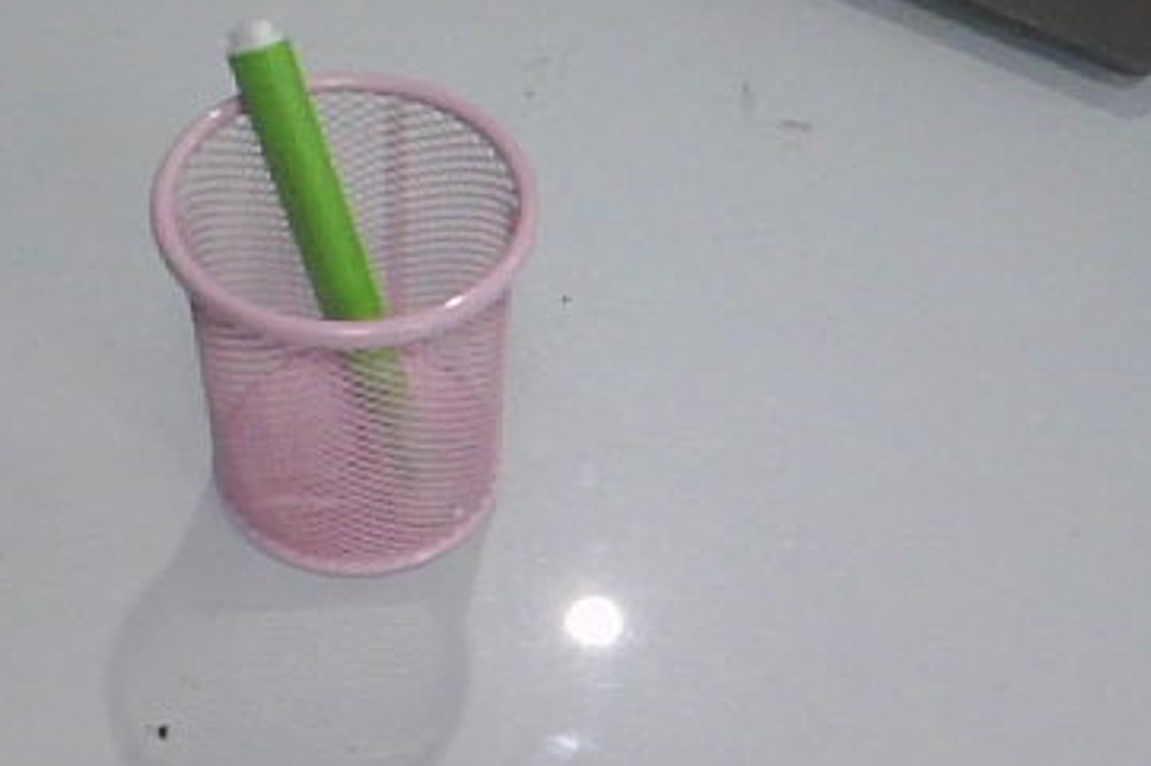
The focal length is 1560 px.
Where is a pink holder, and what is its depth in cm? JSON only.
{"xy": [354, 465], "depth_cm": 38.4}
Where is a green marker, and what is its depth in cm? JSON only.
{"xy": [271, 77], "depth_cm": 36.5}
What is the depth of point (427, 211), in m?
0.407
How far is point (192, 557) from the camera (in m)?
0.423
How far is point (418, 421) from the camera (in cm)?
37.6
